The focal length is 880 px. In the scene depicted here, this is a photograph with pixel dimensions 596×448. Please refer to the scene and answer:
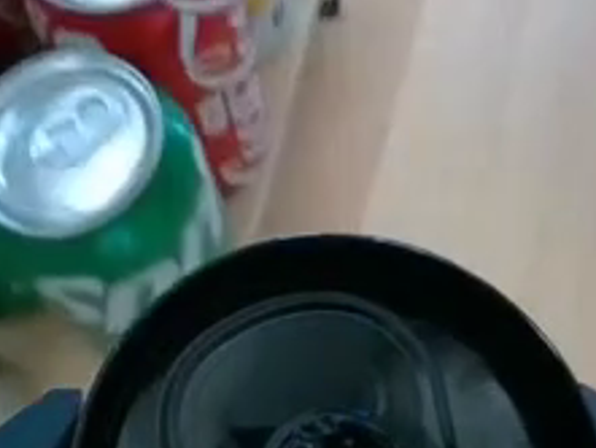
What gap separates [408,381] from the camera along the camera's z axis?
90 mm

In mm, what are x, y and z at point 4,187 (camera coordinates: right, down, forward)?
(-76, -9, 220)

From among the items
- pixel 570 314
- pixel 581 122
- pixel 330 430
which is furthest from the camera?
pixel 581 122

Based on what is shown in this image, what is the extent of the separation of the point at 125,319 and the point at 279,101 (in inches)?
5.78

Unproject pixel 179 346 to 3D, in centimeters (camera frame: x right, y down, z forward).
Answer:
(-1.3, 1.3, 9.1)

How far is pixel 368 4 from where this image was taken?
0.440 meters

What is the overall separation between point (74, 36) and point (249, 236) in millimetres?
128

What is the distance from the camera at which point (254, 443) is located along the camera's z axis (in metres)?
0.086

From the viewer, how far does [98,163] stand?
22.1 cm

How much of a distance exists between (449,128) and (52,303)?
22.3cm

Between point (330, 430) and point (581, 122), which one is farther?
point (581, 122)

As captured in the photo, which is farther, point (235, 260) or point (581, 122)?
point (581, 122)

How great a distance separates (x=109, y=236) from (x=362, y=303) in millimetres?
138

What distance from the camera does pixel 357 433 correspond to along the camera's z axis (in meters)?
0.086

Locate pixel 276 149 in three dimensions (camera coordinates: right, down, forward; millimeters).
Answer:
(-10, -30, 363)

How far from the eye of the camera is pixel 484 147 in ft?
1.316

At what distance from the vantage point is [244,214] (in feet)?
1.148

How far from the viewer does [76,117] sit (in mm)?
227

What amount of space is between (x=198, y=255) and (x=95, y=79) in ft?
0.186

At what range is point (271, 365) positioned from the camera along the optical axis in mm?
90

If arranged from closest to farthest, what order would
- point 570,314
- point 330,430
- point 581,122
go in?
point 330,430 → point 570,314 → point 581,122

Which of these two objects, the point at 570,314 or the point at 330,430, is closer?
the point at 330,430

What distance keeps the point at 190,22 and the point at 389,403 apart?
0.611ft
